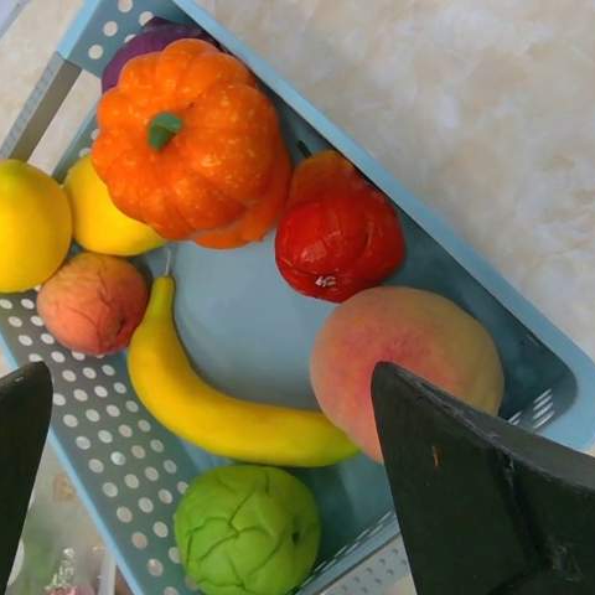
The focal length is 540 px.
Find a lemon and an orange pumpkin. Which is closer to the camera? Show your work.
Lemon: pixel (8, 207), depth ~ 27.7 cm
Orange pumpkin: pixel (191, 160), depth ~ 20.7 cm
Compare the depths: 20.7 < 27.7
Closer to the camera: orange pumpkin
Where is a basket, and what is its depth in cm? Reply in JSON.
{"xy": [132, 465], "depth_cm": 29.9}
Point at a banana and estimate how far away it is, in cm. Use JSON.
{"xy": [253, 433], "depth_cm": 26.9}
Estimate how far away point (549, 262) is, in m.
0.235
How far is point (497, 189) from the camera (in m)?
0.248
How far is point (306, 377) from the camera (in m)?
0.292
